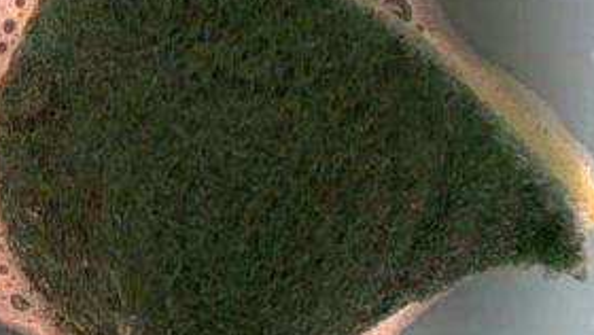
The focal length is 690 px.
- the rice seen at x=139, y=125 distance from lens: can't see any rice
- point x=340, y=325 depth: 3 inches
